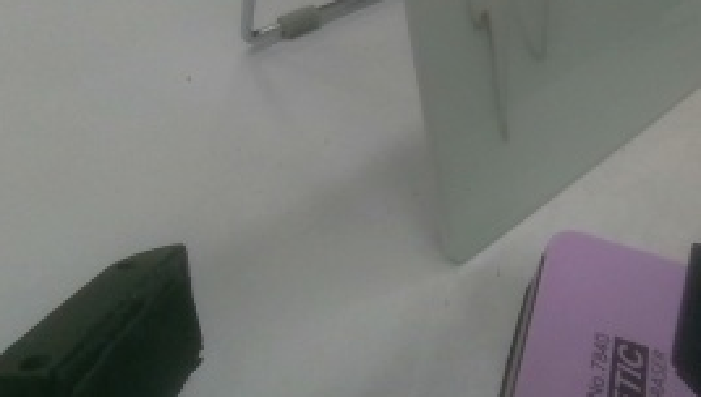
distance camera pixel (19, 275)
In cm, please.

Roughly 18.1 cm from the viewpoint.

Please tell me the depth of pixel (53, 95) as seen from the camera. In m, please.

About 0.239 m.

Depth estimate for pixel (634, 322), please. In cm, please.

Approximately 14.1 cm.

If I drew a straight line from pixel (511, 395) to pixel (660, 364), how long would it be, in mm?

Around 39 mm, point to point.

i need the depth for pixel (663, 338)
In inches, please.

Depth: 5.4 in.

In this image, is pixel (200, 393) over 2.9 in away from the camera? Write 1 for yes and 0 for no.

1

